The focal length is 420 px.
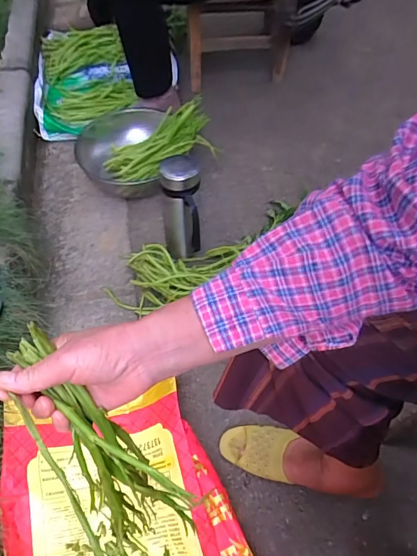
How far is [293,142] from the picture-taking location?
1.38m

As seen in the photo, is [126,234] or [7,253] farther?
[126,234]

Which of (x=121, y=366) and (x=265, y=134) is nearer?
(x=121, y=366)

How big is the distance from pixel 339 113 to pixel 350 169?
1.136ft

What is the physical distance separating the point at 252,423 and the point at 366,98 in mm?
1222

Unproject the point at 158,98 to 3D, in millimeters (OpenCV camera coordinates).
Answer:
(-156, -490, 1312)

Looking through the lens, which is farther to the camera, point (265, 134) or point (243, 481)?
point (265, 134)

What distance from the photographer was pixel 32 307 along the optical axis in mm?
816

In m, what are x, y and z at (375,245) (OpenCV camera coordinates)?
(0.119, -0.018, 0.335)

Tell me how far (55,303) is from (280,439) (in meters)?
0.59

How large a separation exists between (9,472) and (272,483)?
46.3cm

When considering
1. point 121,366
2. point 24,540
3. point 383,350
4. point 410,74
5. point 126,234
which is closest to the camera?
point 121,366

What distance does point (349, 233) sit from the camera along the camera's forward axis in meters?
0.34

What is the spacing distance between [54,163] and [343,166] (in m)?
0.81

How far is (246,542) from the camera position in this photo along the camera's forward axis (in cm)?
60.3

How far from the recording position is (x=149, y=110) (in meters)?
1.31

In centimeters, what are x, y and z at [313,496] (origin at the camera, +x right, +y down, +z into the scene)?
(18.4, 38.8, 69.9)

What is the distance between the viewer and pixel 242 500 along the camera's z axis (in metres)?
0.68

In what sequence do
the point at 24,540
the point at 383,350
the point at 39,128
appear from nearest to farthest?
the point at 383,350, the point at 24,540, the point at 39,128

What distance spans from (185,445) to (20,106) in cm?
107.9

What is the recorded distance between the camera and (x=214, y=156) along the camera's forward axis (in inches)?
47.96

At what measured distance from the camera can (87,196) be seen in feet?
3.99

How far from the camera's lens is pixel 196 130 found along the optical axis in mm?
1177
